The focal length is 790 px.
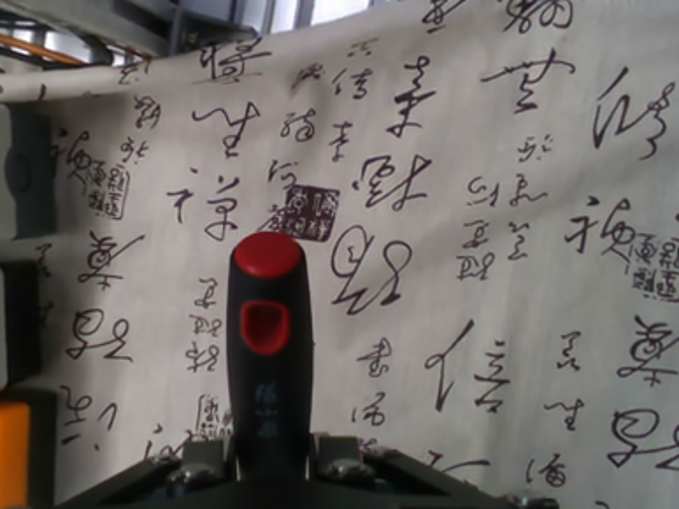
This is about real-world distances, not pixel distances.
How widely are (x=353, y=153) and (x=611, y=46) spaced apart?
5.53 inches

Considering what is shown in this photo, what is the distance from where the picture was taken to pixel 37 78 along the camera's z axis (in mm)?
415

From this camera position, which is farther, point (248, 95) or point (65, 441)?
point (65, 441)

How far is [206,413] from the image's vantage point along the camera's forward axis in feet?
1.502

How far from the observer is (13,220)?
42.2 centimetres

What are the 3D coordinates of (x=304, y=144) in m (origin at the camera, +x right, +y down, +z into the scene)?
(-0.019, -0.061, 0.436)

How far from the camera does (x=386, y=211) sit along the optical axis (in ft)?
1.399

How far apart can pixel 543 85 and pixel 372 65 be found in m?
0.089

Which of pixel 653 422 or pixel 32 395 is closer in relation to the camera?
pixel 653 422

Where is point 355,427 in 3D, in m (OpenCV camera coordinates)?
(0.008, 0.095, 0.442)

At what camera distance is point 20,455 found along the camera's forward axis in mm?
435

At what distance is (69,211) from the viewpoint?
0.464 m

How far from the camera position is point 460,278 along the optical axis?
43.0 centimetres

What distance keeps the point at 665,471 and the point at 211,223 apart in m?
0.271

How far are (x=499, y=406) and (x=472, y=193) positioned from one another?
0.113 meters

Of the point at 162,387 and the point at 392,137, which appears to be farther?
the point at 162,387

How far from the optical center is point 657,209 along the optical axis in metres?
0.413

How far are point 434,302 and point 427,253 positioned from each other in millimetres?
28

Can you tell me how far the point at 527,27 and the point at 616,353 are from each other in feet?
0.570

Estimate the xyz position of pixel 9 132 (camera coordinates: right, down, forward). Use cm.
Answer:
(-18.0, -6.6, 42.1)

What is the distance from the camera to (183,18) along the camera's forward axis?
0.415 meters
